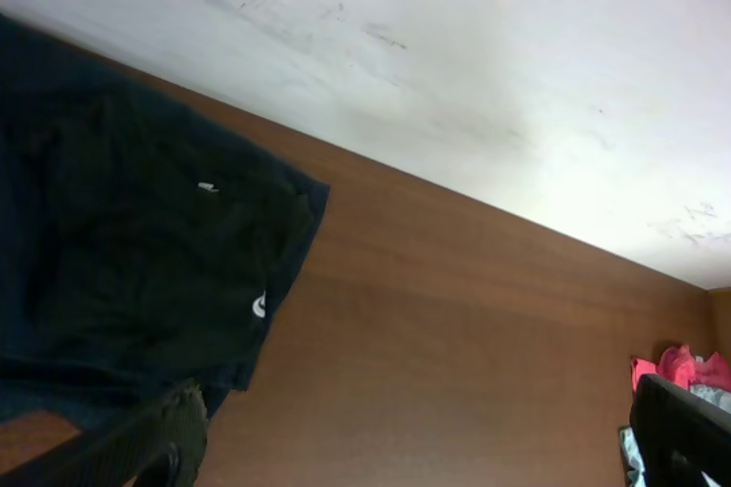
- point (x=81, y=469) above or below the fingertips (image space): Below.
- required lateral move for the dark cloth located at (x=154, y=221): Left.
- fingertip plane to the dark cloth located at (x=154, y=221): 219 millimeters.
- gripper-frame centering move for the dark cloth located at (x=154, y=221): Left by 193 millimeters; down by 51 millimeters.
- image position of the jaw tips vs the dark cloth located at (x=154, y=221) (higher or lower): Lower.
